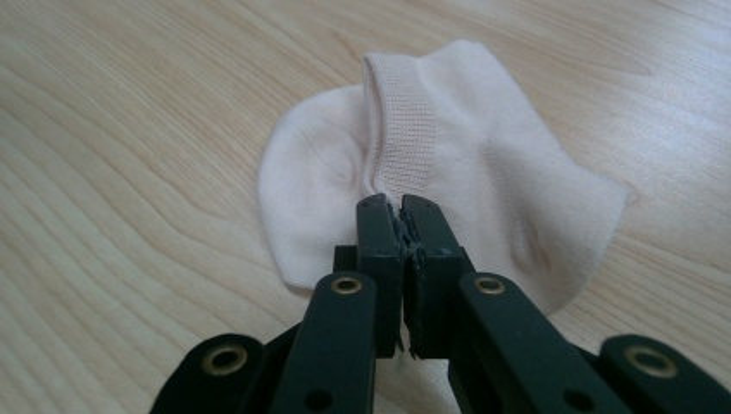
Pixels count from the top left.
Looking at this photo, what's the depth of the surface at (492, 59)? (in cm) Use a full sentence. -> The depth of the surface at (492, 59) is 13.5 centimeters.
the depth at the surface at (423, 388)? (in cm) Use a full sentence. -> The scene depth at the surface at (423, 388) is 10.0 centimeters.
Need to know the nearer one: the surface at (366, 249) or the surface at (464, 30). Use a full sentence. -> Of the two, the surface at (366, 249) and the surface at (464, 30), the one nearest the camera is the surface at (366, 249).
How do the surface at (118, 269) and the surface at (319, 302) compare, which is closer to the camera? Use a full sentence. -> In the depth comparison of the surface at (118, 269) and the surface at (319, 302), the closer one is the surface at (319, 302).
